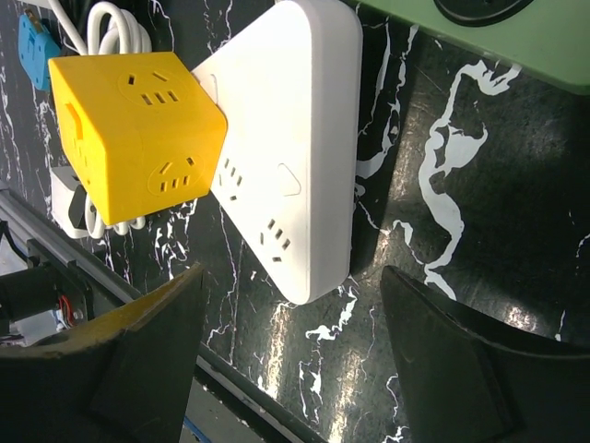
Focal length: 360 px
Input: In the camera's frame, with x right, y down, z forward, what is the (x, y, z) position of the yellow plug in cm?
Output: [-6.6, -4.0, 15.1]
